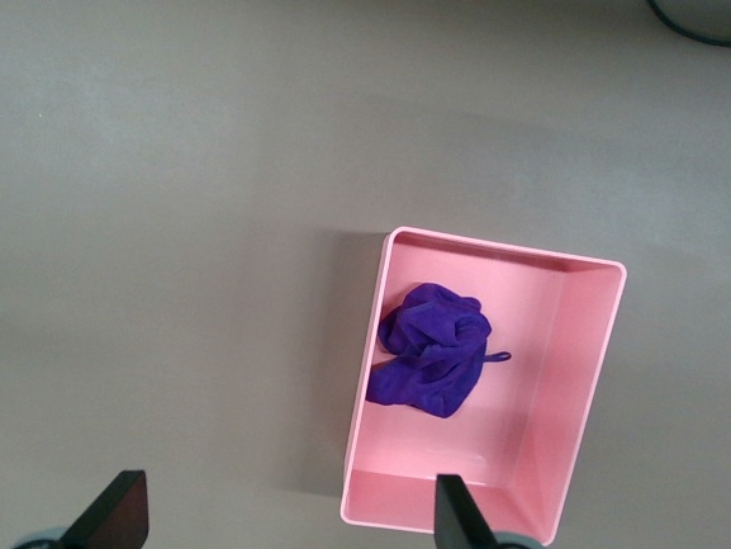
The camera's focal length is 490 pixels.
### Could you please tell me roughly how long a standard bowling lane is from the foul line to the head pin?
A standard bowling lane is about 18.3 metres (60 feet) long from the foul line to the head pin.

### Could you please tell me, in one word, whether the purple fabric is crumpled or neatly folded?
Crumpled

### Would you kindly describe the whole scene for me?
A pink rectangular bin sits on a plain grey surface with a bunched-up purple cloth inside it. Two dark gripper fingers reach in from the bottom edge, and part of a dark, curved rim shows in the top right corner.

### Is the cloth at pixel (433, 349) to the gripper's left or to its right?
Right, that's it.

### Question for the scene: gripper goes 85 cm ahead in its facing direction — is the cloth at pixel (433, 349) still beyond it? Yes or no?
No.

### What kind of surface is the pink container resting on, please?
A plain, smooth grey surface

